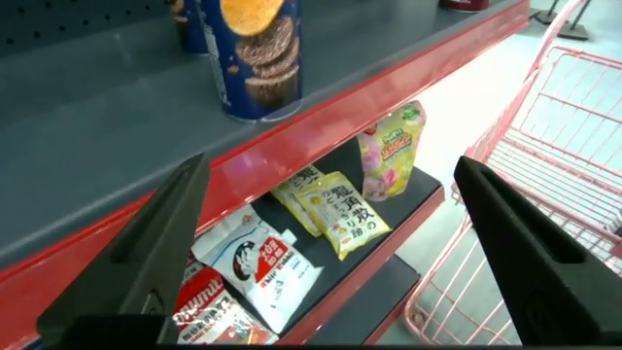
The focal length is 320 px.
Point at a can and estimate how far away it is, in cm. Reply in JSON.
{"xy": [251, 28], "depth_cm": 19.8}
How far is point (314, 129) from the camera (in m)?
0.26
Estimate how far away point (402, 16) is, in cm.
39.5
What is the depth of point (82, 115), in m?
0.26
